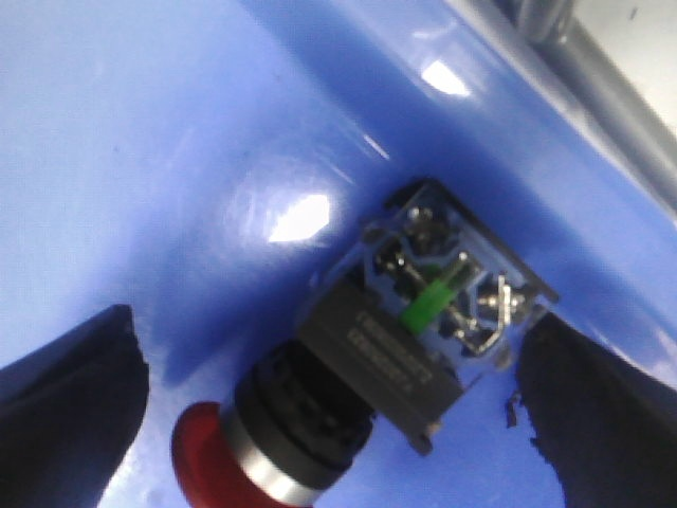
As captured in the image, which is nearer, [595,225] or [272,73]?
[595,225]

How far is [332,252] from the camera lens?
12.8cm

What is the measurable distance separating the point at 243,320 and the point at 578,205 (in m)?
0.08

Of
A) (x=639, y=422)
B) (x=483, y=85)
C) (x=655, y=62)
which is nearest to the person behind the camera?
(x=639, y=422)

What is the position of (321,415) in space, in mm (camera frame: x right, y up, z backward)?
(-4, -36, -102)

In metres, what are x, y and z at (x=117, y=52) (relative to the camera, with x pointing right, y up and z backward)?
(-0.053, 0.043, -0.126)

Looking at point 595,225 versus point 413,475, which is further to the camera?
point 413,475

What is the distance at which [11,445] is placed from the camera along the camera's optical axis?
0.06 m

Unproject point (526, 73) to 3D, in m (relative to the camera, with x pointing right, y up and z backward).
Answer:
(0.035, 0.030, -0.099)

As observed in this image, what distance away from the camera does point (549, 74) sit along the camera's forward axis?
103 mm

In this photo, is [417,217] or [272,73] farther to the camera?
[272,73]

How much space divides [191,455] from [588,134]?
10.0 centimetres

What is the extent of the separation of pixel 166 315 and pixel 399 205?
2.68 inches

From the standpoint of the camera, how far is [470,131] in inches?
3.89

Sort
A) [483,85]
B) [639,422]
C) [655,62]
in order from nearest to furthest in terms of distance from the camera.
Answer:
[639,422] < [483,85] < [655,62]

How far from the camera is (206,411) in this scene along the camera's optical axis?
11.1 cm

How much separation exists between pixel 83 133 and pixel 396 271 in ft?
0.28

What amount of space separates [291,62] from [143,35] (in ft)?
0.12

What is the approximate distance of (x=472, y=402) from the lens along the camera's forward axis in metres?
0.13

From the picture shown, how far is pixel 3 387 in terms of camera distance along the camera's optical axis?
0.07m

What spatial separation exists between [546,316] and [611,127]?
44 millimetres

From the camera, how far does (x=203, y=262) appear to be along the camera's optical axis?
5.18 inches

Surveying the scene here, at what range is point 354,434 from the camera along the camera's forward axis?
4.14 inches
